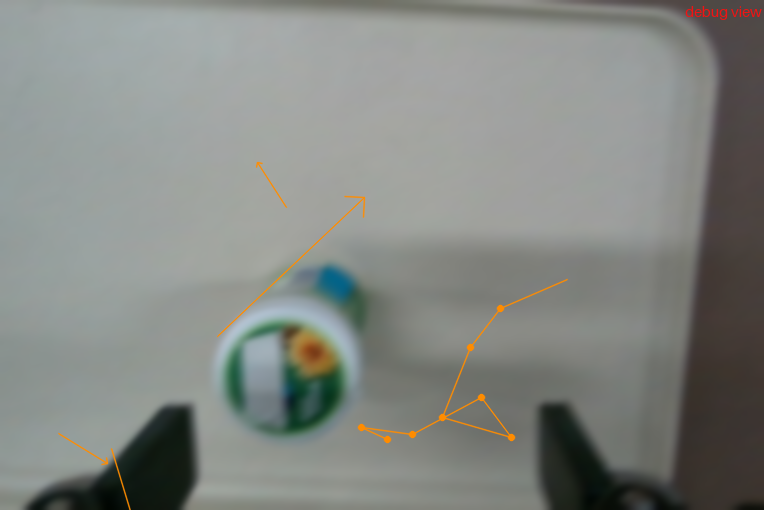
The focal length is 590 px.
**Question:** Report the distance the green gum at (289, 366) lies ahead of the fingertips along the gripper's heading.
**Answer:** About 5.2 centimeters

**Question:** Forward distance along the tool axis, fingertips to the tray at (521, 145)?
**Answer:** About 14.6 centimeters

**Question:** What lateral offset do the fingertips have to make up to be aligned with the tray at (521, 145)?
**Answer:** Right 6.6 centimeters

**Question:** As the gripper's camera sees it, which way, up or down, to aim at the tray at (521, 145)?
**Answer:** Up

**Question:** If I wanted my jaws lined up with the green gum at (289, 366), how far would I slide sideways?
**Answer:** Left 3.2 centimeters

